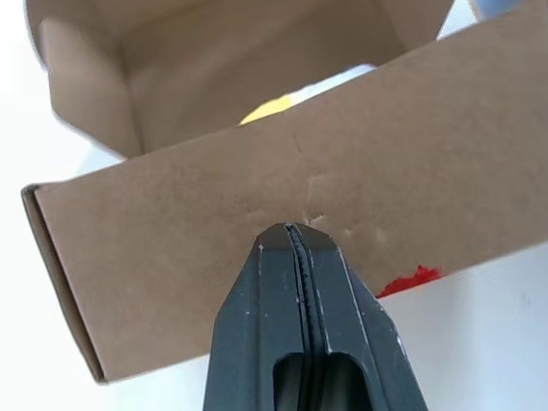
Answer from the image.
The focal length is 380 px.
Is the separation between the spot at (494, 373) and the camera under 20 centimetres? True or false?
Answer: True
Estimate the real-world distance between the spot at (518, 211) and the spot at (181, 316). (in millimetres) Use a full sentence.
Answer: The spot at (518, 211) and the spot at (181, 316) are 98 millimetres apart.
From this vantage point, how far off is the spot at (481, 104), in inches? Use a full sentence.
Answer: From the lens, the spot at (481, 104) is about 4.0 inches away.
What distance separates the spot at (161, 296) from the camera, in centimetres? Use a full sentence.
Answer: The camera sees the spot at (161, 296) at a depth of 10.6 centimetres.
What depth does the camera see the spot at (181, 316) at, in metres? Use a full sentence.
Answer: The camera sees the spot at (181, 316) at a depth of 0.107 metres.
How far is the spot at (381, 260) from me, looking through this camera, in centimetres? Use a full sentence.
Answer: Measured from the camera, the spot at (381, 260) is 10.7 centimetres away.
